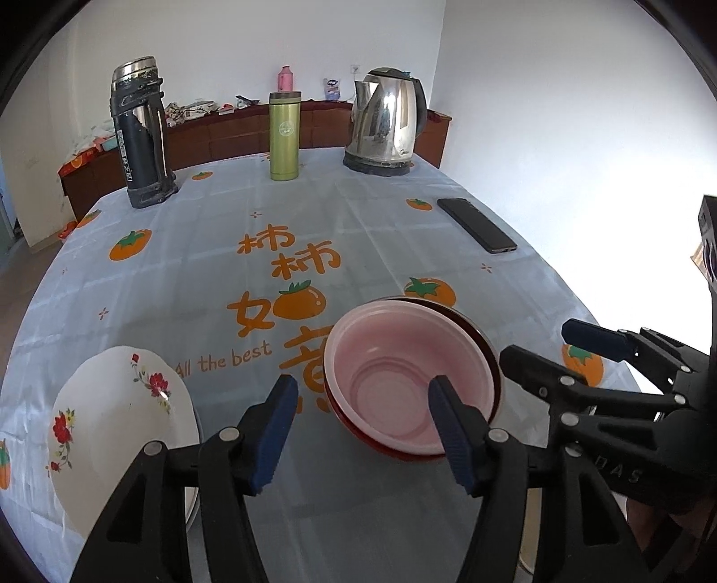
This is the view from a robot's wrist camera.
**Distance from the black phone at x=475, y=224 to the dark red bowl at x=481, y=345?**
31.2 cm

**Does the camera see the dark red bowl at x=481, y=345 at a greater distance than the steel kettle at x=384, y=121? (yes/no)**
no

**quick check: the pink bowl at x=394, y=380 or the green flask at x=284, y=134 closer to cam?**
the pink bowl

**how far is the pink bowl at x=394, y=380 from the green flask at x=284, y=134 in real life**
47.0 cm

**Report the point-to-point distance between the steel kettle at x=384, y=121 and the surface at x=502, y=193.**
160.2 cm

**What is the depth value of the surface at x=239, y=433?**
7.5 cm

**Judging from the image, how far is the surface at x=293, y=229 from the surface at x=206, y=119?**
200.7 cm

